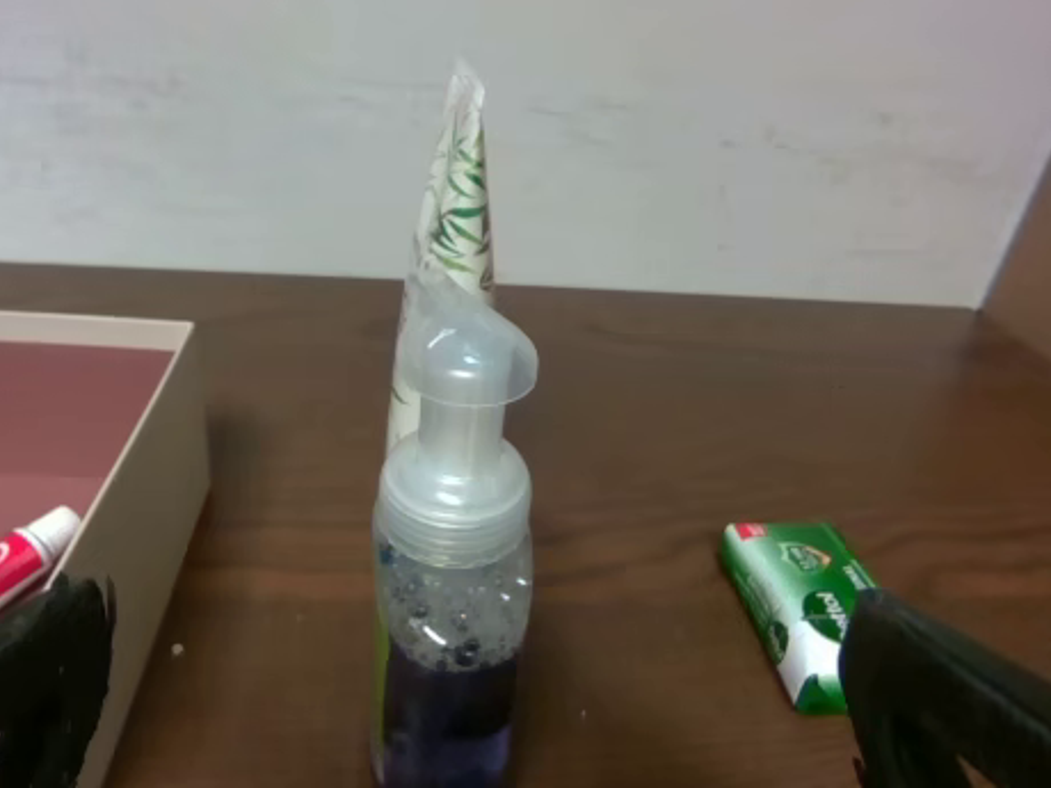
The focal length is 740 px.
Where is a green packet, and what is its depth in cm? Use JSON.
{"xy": [796, 572], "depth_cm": 31.7}
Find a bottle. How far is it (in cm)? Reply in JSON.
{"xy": [451, 512], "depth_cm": 18.4}
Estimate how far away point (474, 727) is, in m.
0.207
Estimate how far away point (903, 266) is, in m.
0.640
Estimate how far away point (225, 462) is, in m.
0.394
